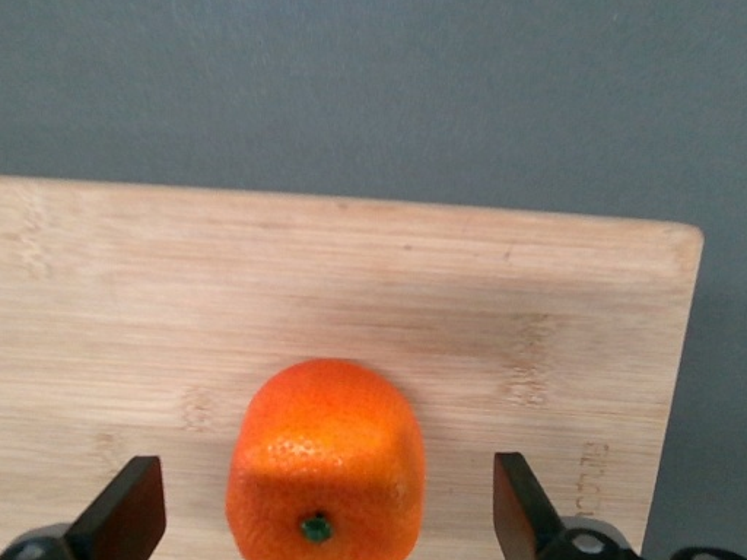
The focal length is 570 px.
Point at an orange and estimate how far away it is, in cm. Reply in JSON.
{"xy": [327, 493], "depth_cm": 16.4}
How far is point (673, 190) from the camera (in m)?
0.208
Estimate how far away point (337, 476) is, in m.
0.164
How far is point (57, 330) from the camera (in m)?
0.212
